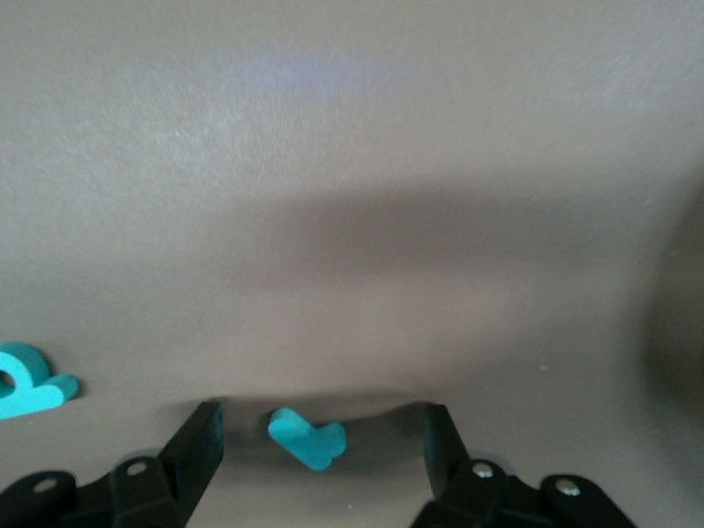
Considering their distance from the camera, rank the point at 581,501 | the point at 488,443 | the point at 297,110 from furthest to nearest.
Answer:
the point at 488,443, the point at 297,110, the point at 581,501

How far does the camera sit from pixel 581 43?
128 mm

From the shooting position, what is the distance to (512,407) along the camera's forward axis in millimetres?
151

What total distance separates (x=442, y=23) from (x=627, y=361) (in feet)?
0.42

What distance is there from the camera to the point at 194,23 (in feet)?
0.42

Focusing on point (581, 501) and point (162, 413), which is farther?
point (162, 413)

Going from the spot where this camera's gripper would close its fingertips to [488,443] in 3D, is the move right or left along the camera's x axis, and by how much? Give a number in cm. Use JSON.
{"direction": "right", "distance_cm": 5.9}

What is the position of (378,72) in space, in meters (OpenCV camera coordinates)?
(0.007, -0.059, 0.129)

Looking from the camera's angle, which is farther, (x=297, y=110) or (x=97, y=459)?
(x=97, y=459)

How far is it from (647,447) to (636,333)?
4.4 cm

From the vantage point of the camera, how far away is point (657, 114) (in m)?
0.13

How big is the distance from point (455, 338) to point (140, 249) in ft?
0.36

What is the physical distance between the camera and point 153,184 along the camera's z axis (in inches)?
5.36

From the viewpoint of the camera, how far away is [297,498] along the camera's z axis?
0.16m

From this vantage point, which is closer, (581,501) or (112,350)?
(581,501)

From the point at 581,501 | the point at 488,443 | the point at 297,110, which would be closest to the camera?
the point at 581,501

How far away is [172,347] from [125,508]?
0.196ft

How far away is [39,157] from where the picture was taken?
0.13 meters

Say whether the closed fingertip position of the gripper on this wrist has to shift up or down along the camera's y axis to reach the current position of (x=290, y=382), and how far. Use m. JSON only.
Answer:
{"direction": "up", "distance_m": 0.019}

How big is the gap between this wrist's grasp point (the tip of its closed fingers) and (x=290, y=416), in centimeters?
2.1

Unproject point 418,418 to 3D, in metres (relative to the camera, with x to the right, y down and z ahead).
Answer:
(0.023, 0.055, 0.152)

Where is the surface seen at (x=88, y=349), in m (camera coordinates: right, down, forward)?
(-0.093, 0.029, 0.147)

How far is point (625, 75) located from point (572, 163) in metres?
0.03

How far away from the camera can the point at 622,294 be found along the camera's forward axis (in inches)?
5.60

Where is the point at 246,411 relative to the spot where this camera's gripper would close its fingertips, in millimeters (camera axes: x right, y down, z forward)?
(-28, -8, -13)

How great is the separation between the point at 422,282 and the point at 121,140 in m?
0.11

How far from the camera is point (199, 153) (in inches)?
5.28
